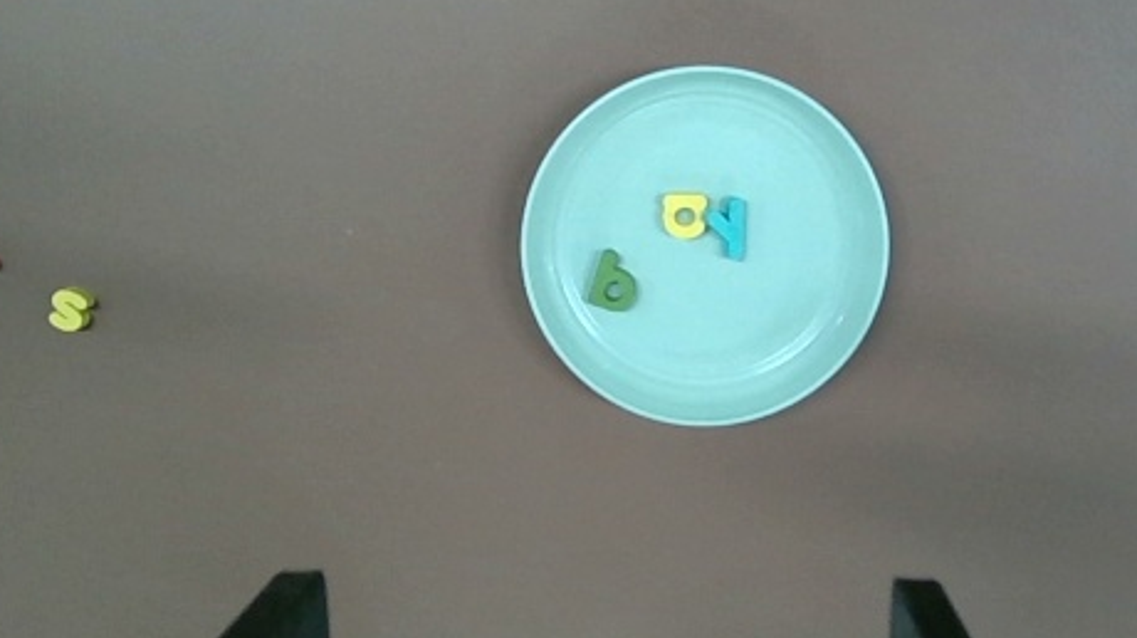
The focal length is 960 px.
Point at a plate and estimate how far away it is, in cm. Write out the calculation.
Pixel: (720, 310)
Endpoints: (522, 246), (888, 246)
Span in pixels = 888 - 522 = 366 px
Actual span ≈ 19.7 cm
Distance from the camera = focal length × actual span / span in pixels = 960 × 19.7 / 366 = 51.7 cm
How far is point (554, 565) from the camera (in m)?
0.581
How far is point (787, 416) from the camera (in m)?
0.559
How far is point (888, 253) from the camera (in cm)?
53.8
